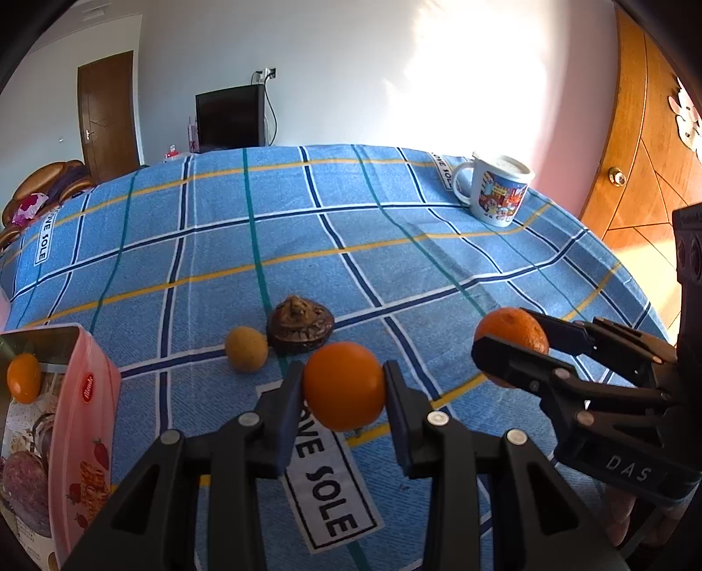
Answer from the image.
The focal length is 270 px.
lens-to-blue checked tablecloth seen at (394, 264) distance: 0.238 m
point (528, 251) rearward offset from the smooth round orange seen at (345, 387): 0.202 m
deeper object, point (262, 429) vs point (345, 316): point (345, 316)
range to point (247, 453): 0.064 m
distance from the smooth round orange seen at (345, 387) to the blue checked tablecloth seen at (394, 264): 0.159 m
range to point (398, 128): 0.988 m
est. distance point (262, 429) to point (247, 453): 0.011 m
